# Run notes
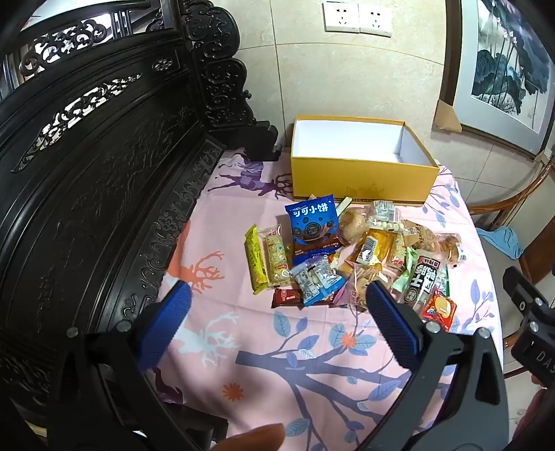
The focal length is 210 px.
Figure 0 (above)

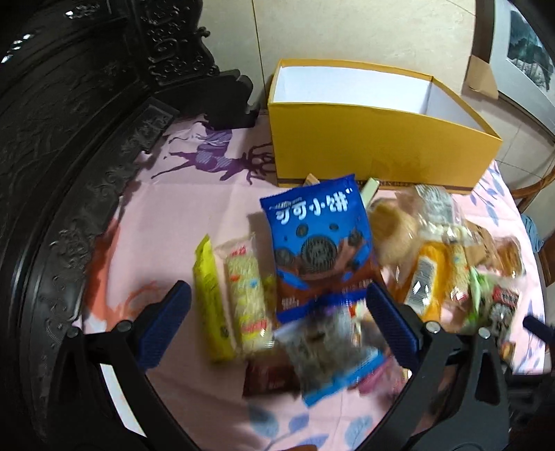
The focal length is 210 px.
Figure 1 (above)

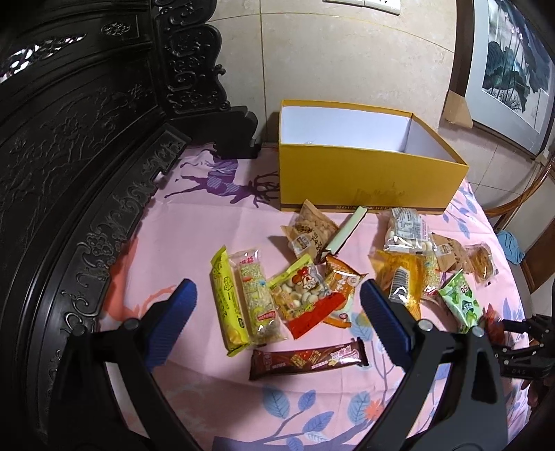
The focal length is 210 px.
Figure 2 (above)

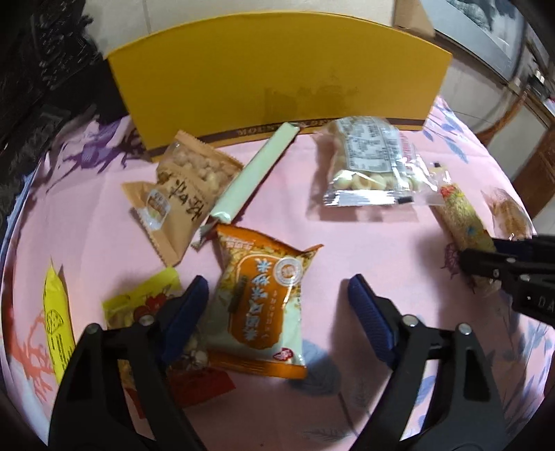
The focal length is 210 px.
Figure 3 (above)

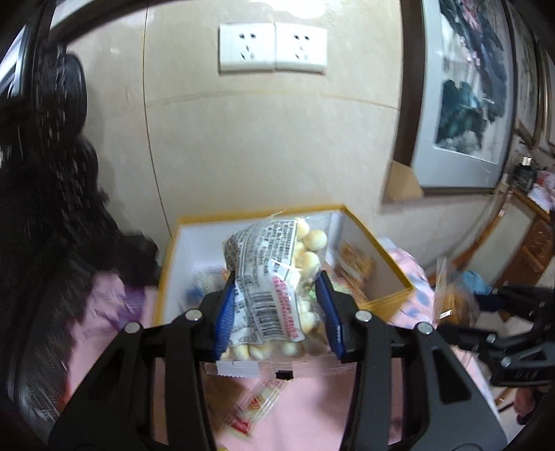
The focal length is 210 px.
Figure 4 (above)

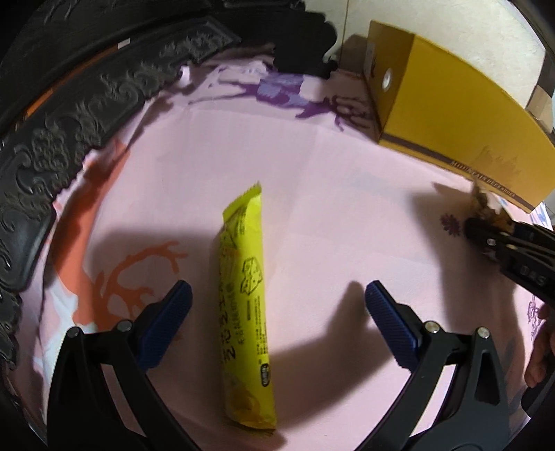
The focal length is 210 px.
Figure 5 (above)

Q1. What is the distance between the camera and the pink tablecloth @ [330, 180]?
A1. 15.9 cm

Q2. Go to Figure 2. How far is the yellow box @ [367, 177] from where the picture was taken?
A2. 28.0 cm

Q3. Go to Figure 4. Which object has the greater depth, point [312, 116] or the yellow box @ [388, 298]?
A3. point [312, 116]

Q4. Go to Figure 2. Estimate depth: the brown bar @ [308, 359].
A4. 18.2 cm

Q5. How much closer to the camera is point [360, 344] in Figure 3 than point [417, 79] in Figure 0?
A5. 29.7 cm

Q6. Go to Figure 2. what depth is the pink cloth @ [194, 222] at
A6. 33.3 cm

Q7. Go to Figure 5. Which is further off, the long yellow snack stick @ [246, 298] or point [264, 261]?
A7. point [264, 261]

